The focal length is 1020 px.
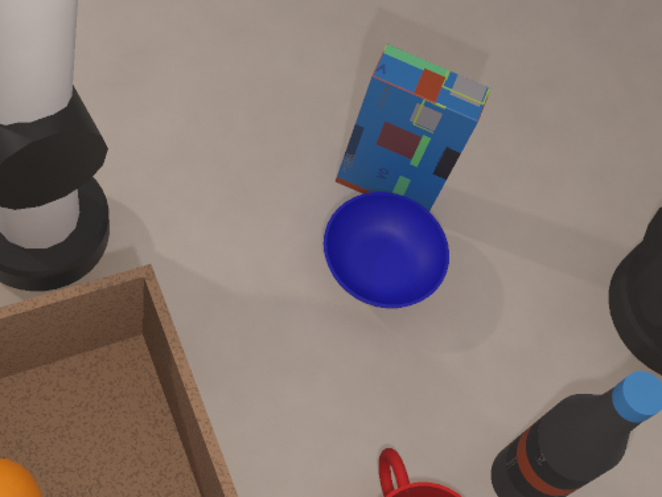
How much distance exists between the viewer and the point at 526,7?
3.618 ft

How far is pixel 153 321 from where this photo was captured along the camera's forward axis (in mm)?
778

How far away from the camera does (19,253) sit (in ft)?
2.762

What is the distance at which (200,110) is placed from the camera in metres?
0.974

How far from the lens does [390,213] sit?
3.087 ft

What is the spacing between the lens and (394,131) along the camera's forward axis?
0.865m

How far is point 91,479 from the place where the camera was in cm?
80.3

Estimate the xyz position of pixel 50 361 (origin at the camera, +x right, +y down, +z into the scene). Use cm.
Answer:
(-22.8, 9.2, 83.5)

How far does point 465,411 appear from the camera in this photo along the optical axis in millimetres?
885

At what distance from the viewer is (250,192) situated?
944 mm
